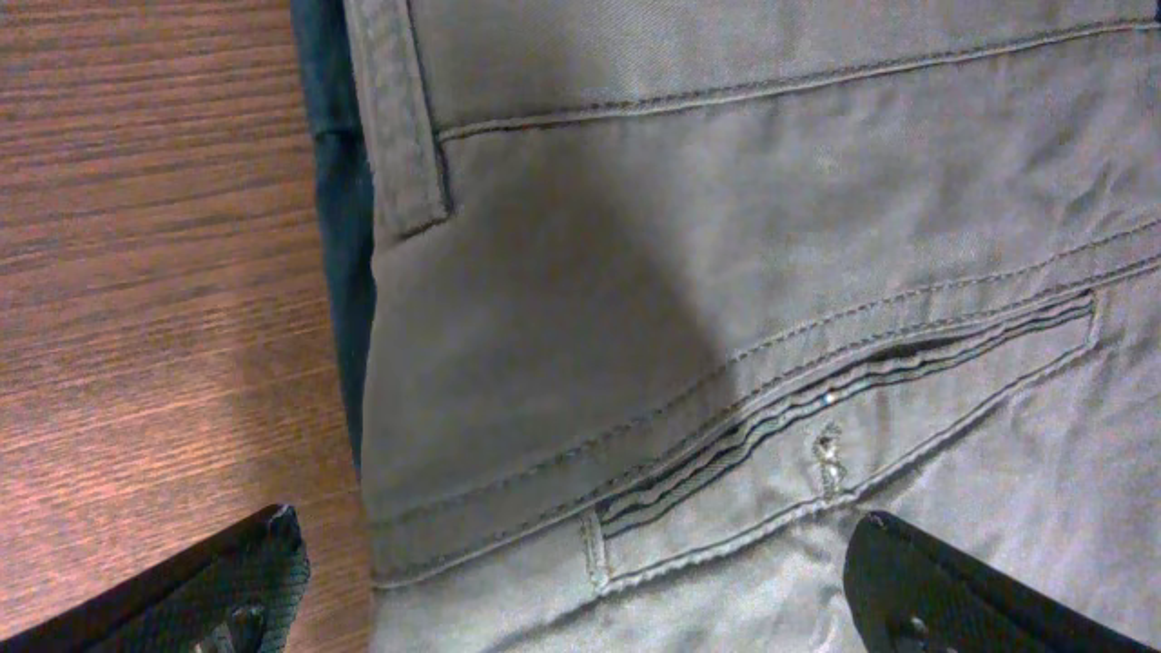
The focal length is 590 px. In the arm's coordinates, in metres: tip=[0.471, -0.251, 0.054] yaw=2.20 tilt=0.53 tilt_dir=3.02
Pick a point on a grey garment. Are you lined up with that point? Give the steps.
Grey garment: pixel (768, 234)
Where the gripper would land: (570, 536)
Error right in the picture ~ 0.042 m
Error up in the picture ~ 0.051 m
Picture right, in the arm's axes = (cos(yaw), sin(yaw)) = (cos(2.20), sin(2.20)) = (-0.589, 0.808)
Picture up, in the arm's axes = (-sin(yaw), cos(yaw)) = (-0.808, -0.589)
Move = error right * picture right + error up * picture up = 0.042 * (-0.589, 0.808) + 0.051 * (-0.808, -0.589) = (-0.066, 0.004) m
Goal = tip + move = (0.471, -0.251) + (-0.066, 0.004) = (0.405, -0.247) m
Distance to move = sqrt((-0.066)**2 + 0.004**2) = 0.066 m
Lined up (within 0.02 m)? 0.066 >= 0.02, so no
